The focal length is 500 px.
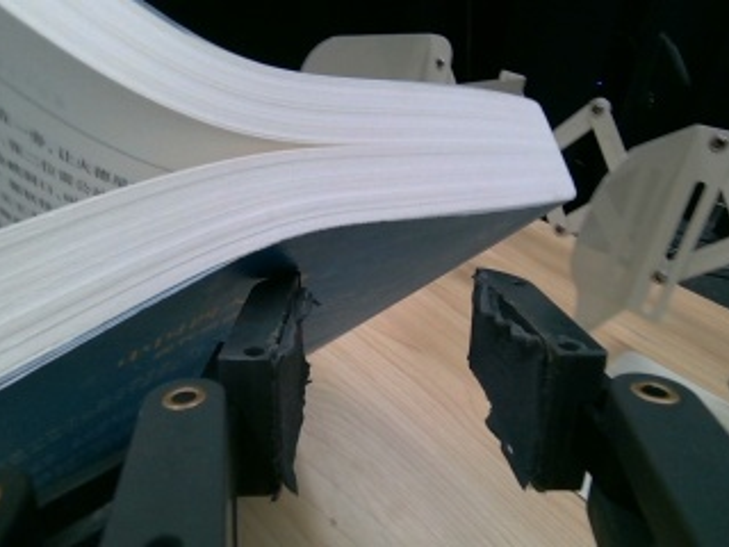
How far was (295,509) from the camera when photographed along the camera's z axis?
0.244 meters

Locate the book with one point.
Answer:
(206, 215)

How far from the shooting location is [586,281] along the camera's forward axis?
29.7cm

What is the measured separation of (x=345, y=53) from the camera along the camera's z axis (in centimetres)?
39.1

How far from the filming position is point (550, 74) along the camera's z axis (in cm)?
133.7

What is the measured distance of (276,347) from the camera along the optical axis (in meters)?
0.072

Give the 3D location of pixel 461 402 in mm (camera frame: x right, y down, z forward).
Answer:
(60, 80, 309)

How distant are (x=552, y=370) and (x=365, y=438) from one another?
227 mm

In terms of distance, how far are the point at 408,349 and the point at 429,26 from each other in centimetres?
131.1

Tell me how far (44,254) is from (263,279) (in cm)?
3.8

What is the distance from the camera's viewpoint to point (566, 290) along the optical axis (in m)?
0.415

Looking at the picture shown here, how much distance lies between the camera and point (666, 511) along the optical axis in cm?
5.1

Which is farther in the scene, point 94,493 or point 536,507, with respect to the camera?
point 536,507

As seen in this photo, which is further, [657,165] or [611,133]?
[611,133]

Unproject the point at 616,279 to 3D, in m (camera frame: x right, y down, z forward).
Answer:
(0.162, 0.004, 0.325)

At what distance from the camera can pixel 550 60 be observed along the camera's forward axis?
4.330 ft

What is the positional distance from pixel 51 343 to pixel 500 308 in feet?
0.256
